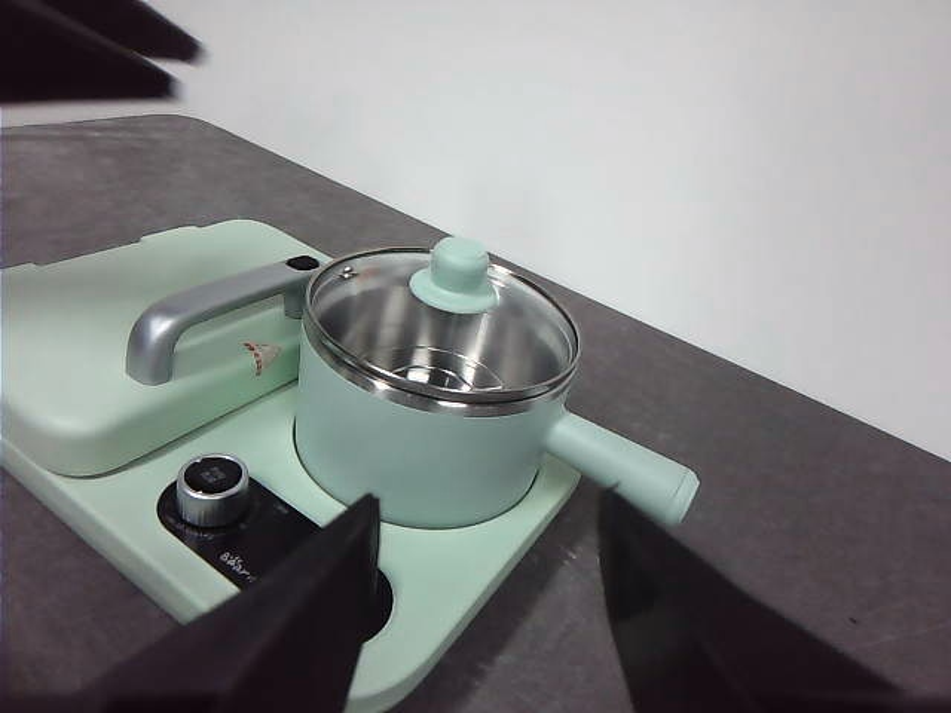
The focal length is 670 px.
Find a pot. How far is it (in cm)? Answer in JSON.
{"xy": [440, 357], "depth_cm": 43.2}
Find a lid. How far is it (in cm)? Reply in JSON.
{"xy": [448, 305], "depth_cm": 35.1}
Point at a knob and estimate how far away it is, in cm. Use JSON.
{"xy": [213, 496], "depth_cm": 32.4}
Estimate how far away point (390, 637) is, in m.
0.303
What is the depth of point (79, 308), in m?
0.401
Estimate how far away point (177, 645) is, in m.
0.075
